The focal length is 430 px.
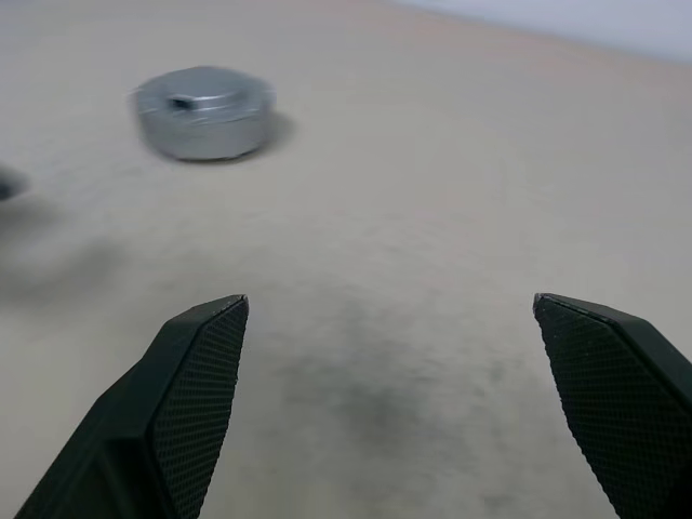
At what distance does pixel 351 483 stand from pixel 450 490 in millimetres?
32

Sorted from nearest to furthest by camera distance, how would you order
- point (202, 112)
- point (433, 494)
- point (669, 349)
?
point (669, 349)
point (433, 494)
point (202, 112)

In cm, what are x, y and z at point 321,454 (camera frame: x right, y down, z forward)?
(-0.6, 6.6, 14.5)

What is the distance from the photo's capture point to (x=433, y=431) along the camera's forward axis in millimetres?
154

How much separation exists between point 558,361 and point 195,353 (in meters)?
0.075

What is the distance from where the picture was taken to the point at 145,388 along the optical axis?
6.3 centimetres

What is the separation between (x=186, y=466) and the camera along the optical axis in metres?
0.067

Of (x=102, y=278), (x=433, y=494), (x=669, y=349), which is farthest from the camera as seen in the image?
(x=102, y=278)

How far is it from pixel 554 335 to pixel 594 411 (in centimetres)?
2.0

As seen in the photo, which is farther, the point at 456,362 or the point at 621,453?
the point at 456,362

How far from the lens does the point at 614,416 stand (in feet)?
0.240

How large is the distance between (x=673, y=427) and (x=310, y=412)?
0.115 metres

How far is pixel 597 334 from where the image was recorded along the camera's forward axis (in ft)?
0.259

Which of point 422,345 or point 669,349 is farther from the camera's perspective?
point 422,345

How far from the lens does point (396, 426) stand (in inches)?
6.11

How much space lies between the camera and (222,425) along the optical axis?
0.276 ft

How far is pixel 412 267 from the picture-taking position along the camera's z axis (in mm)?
212

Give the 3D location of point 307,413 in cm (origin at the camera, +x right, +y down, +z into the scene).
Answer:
(-1.2, 5.6, 15.5)

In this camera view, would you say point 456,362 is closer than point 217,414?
No

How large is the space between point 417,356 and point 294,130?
0.658 ft

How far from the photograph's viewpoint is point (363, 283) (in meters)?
0.203

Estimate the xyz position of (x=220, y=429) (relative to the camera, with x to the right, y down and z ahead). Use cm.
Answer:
(-2.3, 3.3, 8.2)

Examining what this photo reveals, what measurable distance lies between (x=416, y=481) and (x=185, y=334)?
0.105 metres
